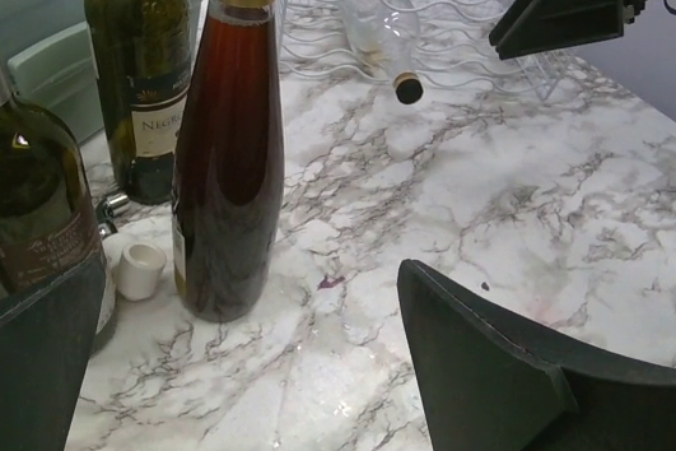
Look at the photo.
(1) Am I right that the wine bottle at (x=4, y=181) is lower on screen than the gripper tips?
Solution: No.
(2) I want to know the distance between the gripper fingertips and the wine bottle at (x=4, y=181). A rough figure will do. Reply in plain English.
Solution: The straight-line distance between the gripper tips and the wine bottle at (x=4, y=181) is 15 cm.
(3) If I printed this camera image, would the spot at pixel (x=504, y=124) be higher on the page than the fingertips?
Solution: Yes.
